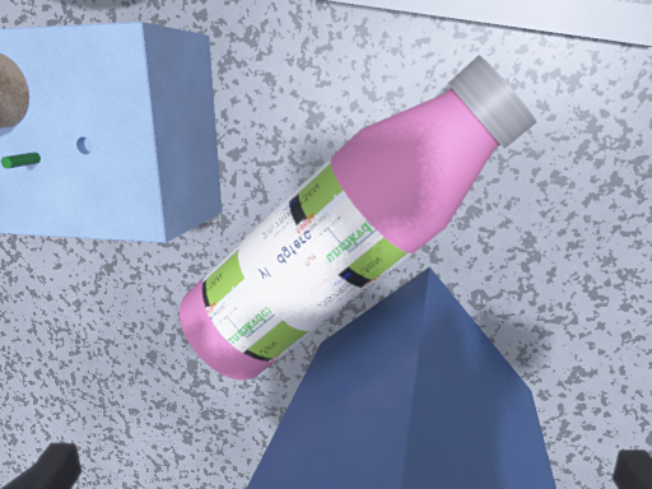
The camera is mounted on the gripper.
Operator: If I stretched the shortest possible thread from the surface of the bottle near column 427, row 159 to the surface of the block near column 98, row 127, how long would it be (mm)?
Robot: 17
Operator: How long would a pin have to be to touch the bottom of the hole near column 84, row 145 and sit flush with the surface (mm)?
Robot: 4
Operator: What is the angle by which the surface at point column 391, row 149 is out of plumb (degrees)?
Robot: 54
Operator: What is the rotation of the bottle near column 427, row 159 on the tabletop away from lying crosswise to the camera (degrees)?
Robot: 43
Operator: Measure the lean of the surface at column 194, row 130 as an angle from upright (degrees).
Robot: 0
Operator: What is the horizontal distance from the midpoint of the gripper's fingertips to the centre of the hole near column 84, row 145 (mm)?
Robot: 122
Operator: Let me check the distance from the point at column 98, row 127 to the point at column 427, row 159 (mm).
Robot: 115
